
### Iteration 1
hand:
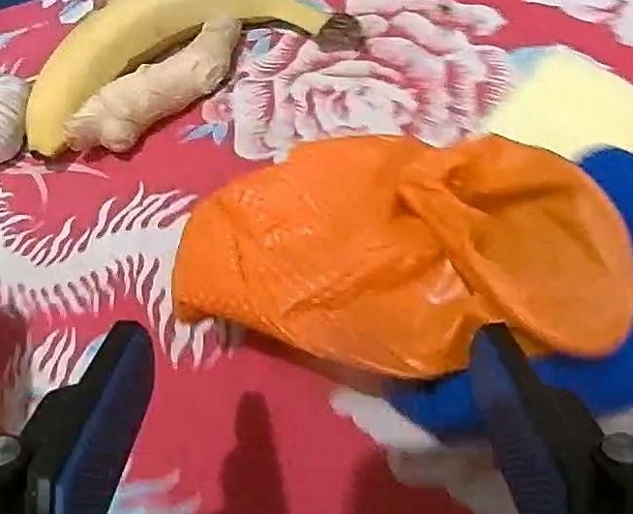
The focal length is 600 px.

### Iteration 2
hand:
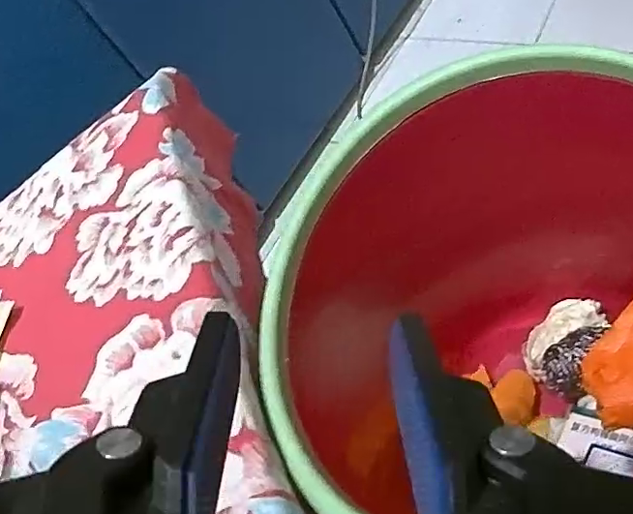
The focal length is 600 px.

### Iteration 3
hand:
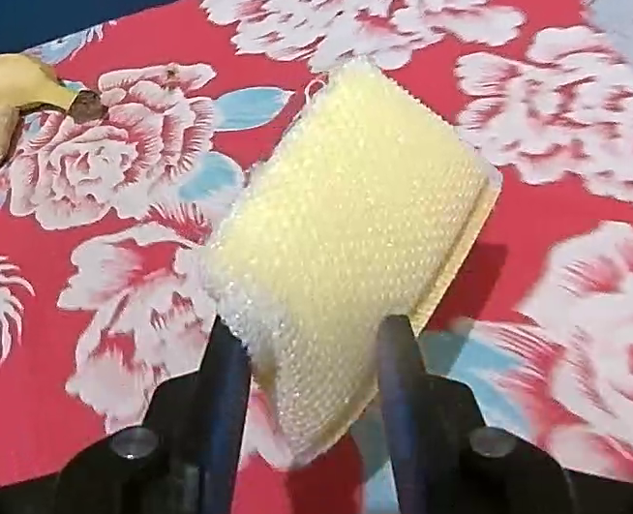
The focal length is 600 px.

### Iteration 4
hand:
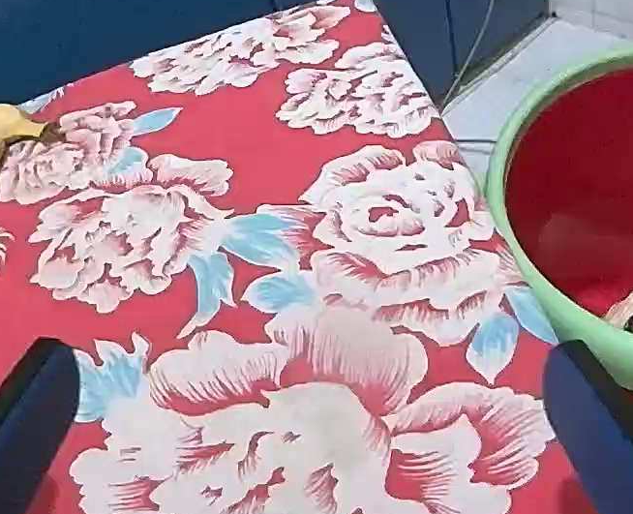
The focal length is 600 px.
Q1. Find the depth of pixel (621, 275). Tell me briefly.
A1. Roughly 0.462 meters.

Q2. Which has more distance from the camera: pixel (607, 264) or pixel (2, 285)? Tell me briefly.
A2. Pixel (607, 264), I'd say.

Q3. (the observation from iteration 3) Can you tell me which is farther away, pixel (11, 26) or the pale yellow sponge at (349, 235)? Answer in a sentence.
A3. My answer is pixel (11, 26).

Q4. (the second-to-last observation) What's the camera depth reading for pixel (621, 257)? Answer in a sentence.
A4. I'd say 0.186 meters.

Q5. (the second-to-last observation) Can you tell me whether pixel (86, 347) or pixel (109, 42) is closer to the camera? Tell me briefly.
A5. Pixel (86, 347).

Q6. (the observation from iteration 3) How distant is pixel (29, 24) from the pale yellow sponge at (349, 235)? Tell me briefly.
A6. Best guess: 0.524 meters.

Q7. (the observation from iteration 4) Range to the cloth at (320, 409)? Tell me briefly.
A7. Around 0.223 meters.

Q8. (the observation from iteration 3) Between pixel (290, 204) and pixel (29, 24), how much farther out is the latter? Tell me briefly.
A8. Just about 0.376 meters.

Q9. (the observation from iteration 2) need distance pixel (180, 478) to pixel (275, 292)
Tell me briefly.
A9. Just about 0.196 meters.

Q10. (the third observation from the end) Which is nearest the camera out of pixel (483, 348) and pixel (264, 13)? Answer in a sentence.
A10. Pixel (483, 348) is nearer the lens.

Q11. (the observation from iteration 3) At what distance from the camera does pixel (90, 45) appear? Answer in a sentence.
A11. It's roughly 0.338 meters from the lens.

